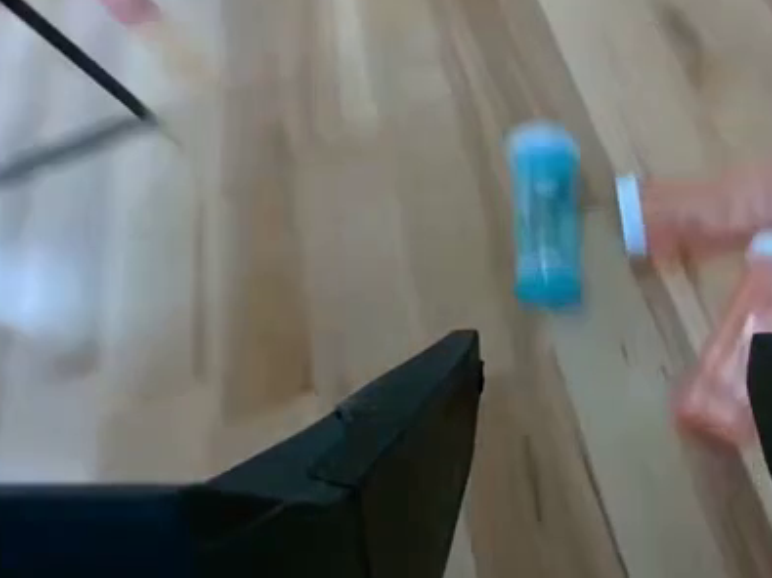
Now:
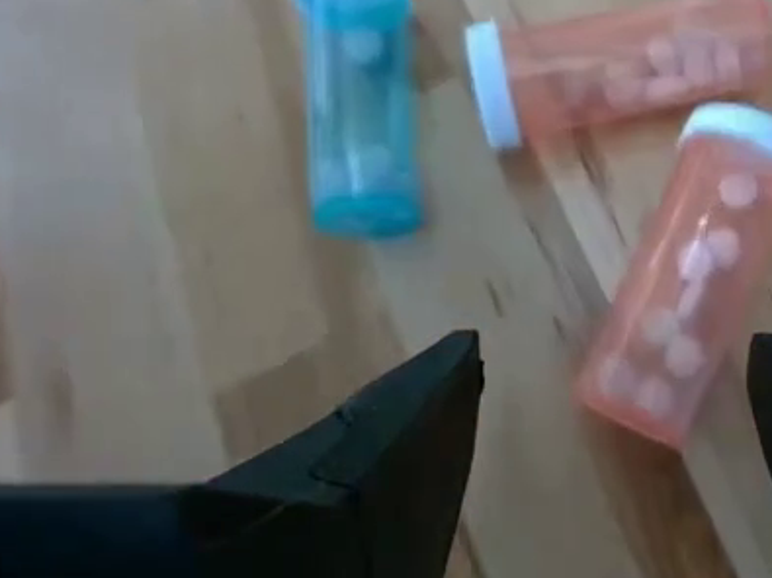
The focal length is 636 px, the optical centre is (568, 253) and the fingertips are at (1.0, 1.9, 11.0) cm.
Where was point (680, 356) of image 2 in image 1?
[743, 391]
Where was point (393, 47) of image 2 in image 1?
[567, 189]
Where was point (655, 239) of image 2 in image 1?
[728, 316]
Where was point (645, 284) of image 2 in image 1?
[720, 344]
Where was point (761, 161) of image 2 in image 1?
out of view
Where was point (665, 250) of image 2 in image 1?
[734, 324]
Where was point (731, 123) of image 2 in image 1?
out of view
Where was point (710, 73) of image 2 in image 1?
[768, 214]
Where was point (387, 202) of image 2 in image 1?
[559, 286]
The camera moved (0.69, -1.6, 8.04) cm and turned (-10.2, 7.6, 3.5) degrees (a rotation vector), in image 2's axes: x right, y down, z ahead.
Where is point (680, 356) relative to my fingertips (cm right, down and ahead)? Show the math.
Match in image 1: (743, 391)
Lens distortion: small
Without the rotation = (743, 391) rotated by (10.2, -7.6, -3.5) degrees = (656, 266)
Disparity in y = 266 − 356 = -90 px
Pixels from centre = 266 − 253 = 13 px
Depth = (focal length × move down − pixels from centre × move ahead) ÷ disparity = (636 × (-1.6) − 13 × 8.04) ÷ (-90) = (-1017.6 − 104.52) ÷ (-90) = -1122.12 ÷ (-90) = 12.5 cm
Right of the camera = (x − centre x) × depth ÷ focal length = (680 − 568) × 12.5 ÷ 636 = 2.2 cm
Down from the camera = (y − centre y) × depth ÷ focal length = (356 − 253) × 12.5 ÷ 636 = 2.0 cm
Offset = (right, down, depth) − fingertips = (2.2, 2.0, 12.5) − (1.0, 1.9, 11.0) = (1.2, 0.1, 1.5) cm
Would the fingertips close on that exact spot? maybe
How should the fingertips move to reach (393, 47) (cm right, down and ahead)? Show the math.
Match in image 1: (567, 189)
Lens distortion: small
Without the rotation = (567, 189) rotated by (10.2, -7.6, -3.5) degrees = (473, 73)
Disparity in x = 473 − 393 = 80 px
Pixels from centre = 473 − 568 = -95 px
Depth = (focal length × move right − pixels from centre × move ahead) ÷ disparity = (636 × 0.69 − (-95) × 8.04) ÷ 80 = (438.84 − (-763.8)) ÷ 80 = 1202.64 ÷ 80 = 15.0 cm
Right of the camera = (x − centre x) × depth ÷ focal length = (393 − 568) × 15.0 ÷ 636 = -4.1 cm
Down from the camera = (y − centre y) × depth ÷ focal length = (47 − 253) × 15.0 ÷ 636 = -4.9 cm
Offset = (right, down, depth) − fingertips = (-4.1, -4.9, 15.0) − (1.0, 1.9, 11.0) = (-5.1, -6.8, 4.0) cm
Would the fingertips close on that exact spot? no
